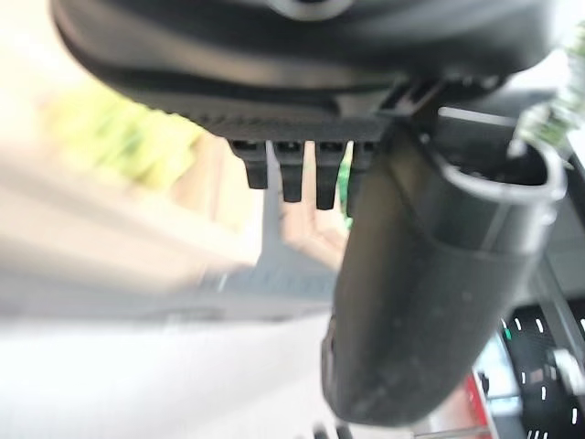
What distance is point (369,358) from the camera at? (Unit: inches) 3.0 inches or so.
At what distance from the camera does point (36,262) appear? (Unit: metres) It's roughly 0.226 metres from the lens.
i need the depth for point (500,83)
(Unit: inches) I'd say 1.9 inches.
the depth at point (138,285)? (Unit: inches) 12.1 inches.
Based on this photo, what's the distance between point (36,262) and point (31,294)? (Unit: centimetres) Just about 9.1 centimetres.
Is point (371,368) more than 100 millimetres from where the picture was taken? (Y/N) N
